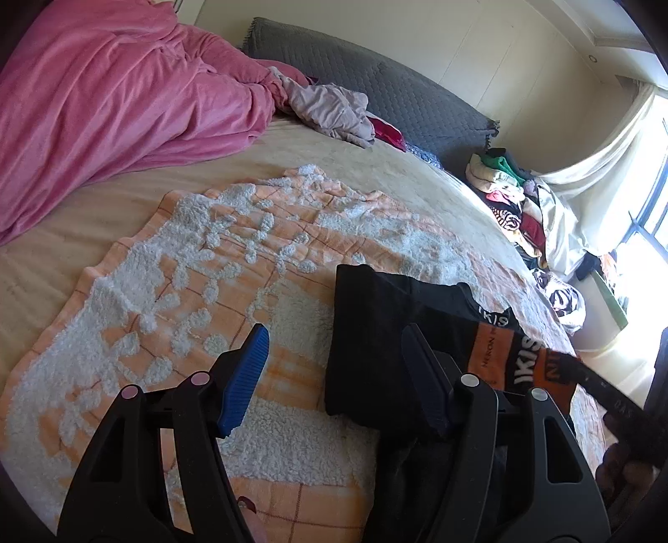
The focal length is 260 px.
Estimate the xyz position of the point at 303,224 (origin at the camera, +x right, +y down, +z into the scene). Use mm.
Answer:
(-37, -52, 311)

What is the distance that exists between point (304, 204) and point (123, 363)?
327mm

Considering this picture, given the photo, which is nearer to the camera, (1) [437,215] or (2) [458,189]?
(1) [437,215]

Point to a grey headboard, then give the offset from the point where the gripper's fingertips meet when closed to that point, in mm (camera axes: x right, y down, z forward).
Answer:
(397, 92), offset (482, -1338, 1440)

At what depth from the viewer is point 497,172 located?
4.683ft

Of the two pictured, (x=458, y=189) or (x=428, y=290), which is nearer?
(x=428, y=290)

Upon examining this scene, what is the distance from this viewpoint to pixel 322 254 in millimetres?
318

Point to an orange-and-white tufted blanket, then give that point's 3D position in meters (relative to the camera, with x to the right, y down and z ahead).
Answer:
(166, 292), at (-0.148, 0.023, 0.193)

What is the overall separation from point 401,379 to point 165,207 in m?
0.295

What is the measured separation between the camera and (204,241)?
9.79 inches

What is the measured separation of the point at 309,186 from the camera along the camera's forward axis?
0.424 meters

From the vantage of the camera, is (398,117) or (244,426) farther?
(398,117)

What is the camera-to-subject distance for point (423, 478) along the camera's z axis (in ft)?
0.447

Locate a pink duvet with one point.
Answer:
(124, 104)

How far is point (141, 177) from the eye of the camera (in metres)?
0.304

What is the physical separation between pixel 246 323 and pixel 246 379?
13.3cm

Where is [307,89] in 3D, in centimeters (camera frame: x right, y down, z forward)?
(-10.3, -69.1, 83.4)

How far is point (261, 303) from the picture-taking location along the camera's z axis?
229mm

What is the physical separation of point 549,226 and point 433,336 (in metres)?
1.879

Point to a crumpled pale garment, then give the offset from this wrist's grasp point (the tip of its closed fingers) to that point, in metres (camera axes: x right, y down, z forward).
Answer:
[330,108], offset (-0.013, -0.657, 0.753)

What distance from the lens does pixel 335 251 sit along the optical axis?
337 mm
